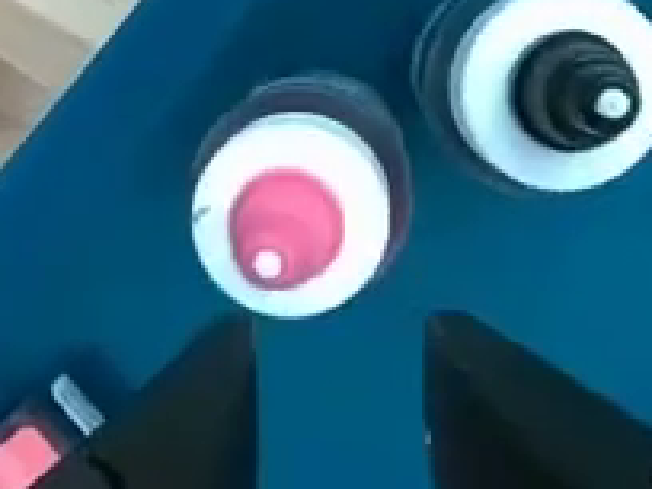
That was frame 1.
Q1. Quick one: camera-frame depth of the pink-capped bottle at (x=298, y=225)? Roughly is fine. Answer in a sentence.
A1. In this image, the depth of the pink-capped bottle at (x=298, y=225) is roughly 0.14 metres.

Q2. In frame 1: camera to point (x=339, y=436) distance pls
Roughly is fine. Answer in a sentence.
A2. Point (x=339, y=436) appears at a camera distance of 0.25 metres.

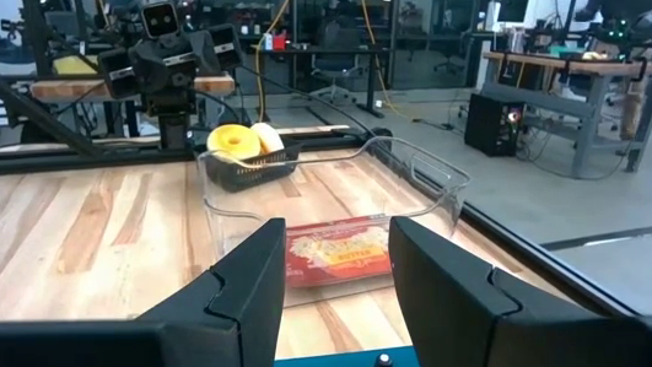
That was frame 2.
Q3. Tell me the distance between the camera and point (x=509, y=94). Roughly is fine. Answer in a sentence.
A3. The photo places point (x=509, y=94) at a depth of 3.41 metres.

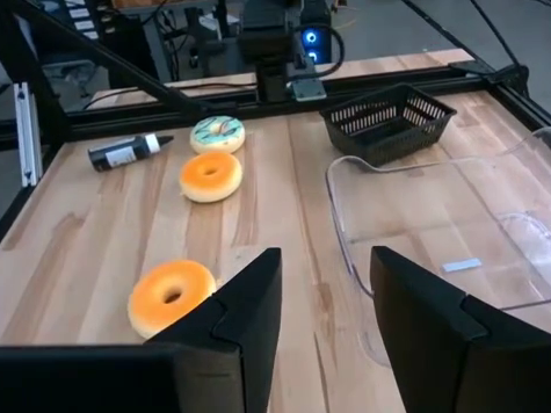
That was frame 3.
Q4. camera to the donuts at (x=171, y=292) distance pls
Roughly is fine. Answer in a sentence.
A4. The donuts at (x=171, y=292) appear at a camera distance of 0.37 metres.

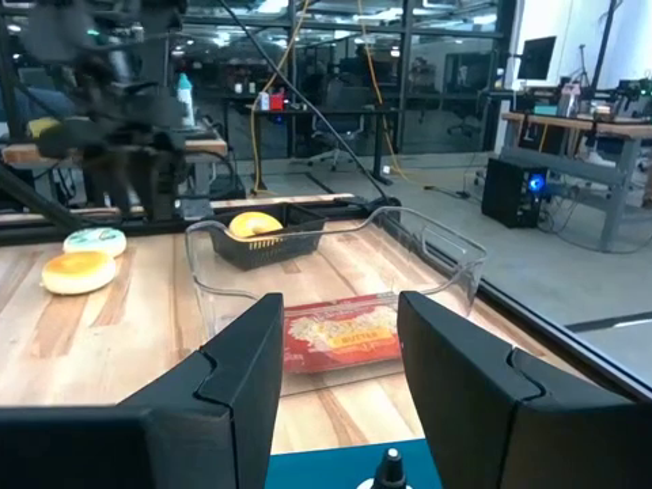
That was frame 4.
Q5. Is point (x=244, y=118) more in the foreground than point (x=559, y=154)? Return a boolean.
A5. false

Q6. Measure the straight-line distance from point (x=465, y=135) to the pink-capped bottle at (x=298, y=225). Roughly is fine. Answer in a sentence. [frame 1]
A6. The vector from point (x=465, y=135) to the pink-capped bottle at (x=298, y=225) has a length of 0.03 metres.

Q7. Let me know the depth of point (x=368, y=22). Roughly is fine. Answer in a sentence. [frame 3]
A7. Point (x=368, y=22) appears at a camera distance of 3.27 metres.

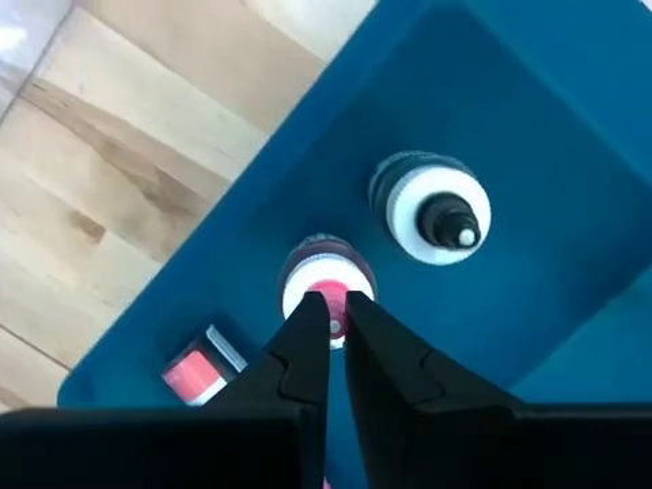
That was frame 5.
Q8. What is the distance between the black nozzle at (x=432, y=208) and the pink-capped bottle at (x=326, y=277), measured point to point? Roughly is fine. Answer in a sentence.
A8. The actual distance between the black nozzle at (x=432, y=208) and the pink-capped bottle at (x=326, y=277) is close to 0.03 metres.

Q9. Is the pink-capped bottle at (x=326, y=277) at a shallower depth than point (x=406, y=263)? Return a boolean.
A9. true

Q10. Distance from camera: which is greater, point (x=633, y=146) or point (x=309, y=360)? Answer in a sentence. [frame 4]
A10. Ranking point (x=633, y=146) and point (x=309, y=360) by depth, the farther comes out as point (x=633, y=146).

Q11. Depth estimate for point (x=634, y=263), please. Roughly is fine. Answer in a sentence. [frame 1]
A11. Measured from the camera, point (x=634, y=263) is 0.24 metres away.

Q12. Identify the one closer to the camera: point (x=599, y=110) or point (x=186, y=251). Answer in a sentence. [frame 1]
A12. Comparing how far point (x=599, y=110) and point (x=186, y=251) are from the camera, the nearer is point (x=599, y=110).

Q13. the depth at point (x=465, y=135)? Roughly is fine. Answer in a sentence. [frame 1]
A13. The distance between the lens and point (x=465, y=135) is 0.14 metres.

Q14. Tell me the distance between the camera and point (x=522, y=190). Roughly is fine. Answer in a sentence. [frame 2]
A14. The distance between the lens and point (x=522, y=190) is 2.77 metres.

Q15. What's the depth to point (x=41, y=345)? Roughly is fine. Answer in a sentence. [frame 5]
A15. In camera coordinates, point (x=41, y=345) has a depth of 0.24 metres.

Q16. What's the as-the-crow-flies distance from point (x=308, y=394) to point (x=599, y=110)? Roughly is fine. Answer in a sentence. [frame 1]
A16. The distance from point (x=308, y=394) to point (x=599, y=110) is 0.13 metres.

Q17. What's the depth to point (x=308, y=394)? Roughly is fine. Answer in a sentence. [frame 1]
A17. The distance from the camera to point (x=308, y=394) is 0.25 metres.

